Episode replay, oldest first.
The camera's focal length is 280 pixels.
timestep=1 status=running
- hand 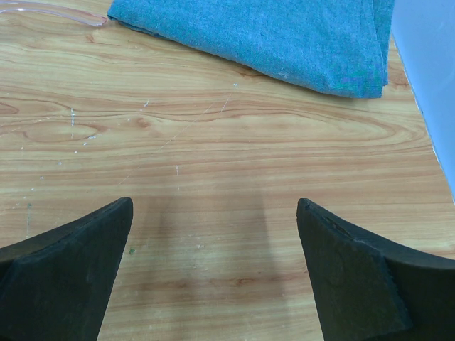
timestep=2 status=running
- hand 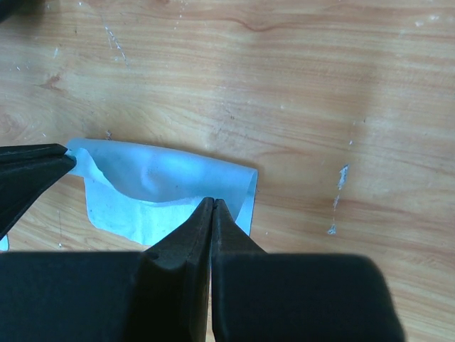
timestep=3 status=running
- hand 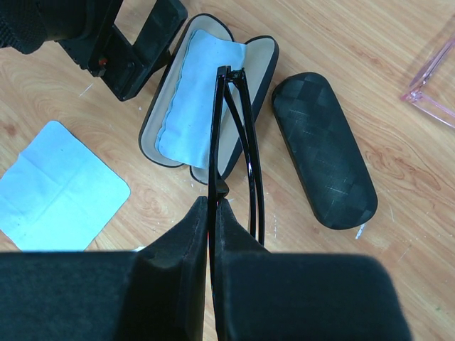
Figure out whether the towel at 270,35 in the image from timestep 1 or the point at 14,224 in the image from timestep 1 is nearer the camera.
the point at 14,224 in the image from timestep 1
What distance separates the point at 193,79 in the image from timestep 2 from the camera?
approximately 6.5 inches
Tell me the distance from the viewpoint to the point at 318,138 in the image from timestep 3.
approximately 10.2 inches
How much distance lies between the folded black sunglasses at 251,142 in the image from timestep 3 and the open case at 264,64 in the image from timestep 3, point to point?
approximately 5.5 inches
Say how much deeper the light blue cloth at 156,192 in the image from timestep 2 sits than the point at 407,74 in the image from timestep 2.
approximately 2.1 inches
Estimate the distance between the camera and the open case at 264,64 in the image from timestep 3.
approximately 10.4 inches
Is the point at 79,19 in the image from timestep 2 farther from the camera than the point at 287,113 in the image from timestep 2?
yes
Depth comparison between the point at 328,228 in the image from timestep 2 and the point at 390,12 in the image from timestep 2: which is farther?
the point at 328,228 in the image from timestep 2
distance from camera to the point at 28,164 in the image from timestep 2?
approximately 6.2 inches
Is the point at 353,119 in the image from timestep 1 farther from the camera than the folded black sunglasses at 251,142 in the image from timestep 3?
yes
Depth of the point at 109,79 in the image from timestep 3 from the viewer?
approximately 9.4 inches
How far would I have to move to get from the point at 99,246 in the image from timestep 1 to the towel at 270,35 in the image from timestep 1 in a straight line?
approximately 8.2 inches
